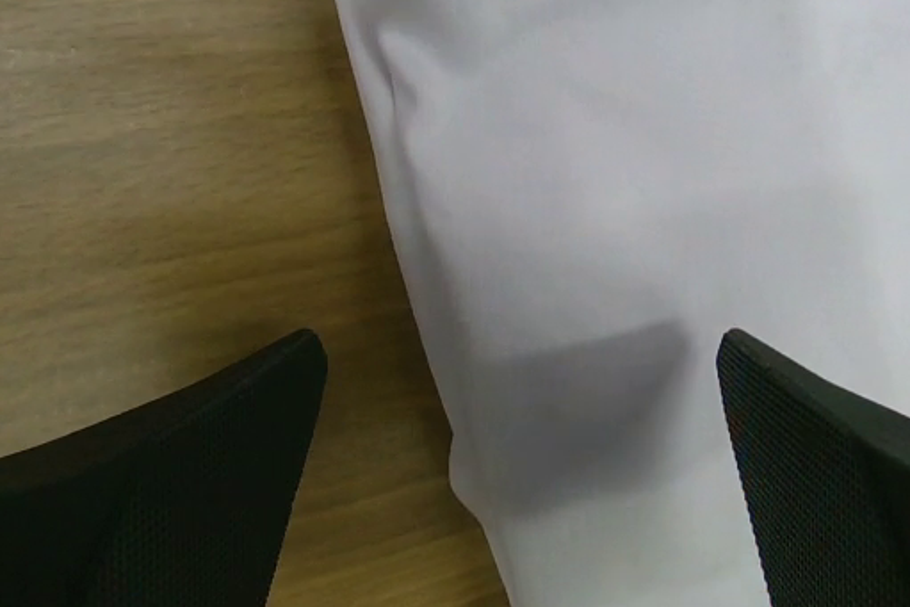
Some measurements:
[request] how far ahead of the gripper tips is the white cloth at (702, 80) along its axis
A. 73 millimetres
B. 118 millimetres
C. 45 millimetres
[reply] C
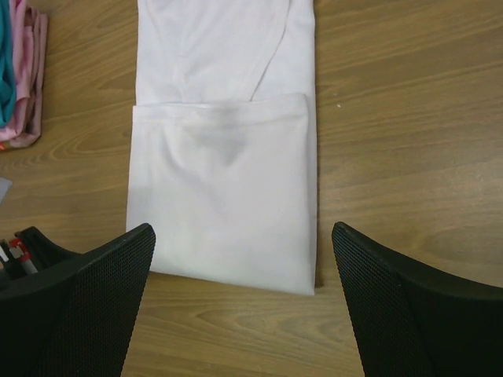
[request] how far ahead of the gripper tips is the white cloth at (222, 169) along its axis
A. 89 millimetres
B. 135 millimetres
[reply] B
